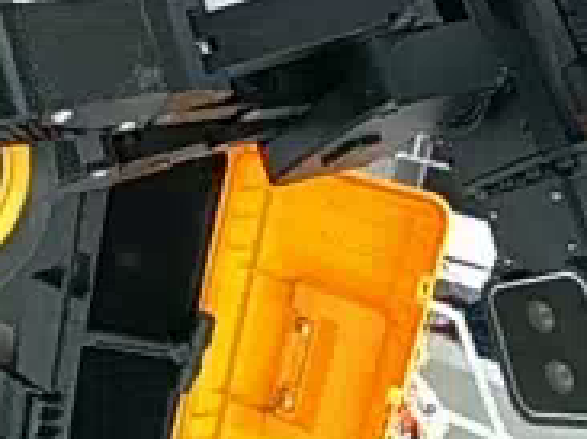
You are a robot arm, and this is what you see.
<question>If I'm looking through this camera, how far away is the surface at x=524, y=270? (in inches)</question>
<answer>9.3 in.</answer>
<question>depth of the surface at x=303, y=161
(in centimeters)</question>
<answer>20.6 cm.</answer>
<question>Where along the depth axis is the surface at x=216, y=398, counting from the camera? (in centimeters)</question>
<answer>64.2 cm.</answer>
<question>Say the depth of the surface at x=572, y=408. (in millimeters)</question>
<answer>225 mm.</answer>
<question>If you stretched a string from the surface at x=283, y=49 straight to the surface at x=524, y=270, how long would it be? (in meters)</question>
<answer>0.122 m.</answer>
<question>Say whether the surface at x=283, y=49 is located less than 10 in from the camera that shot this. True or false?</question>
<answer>True.</answer>
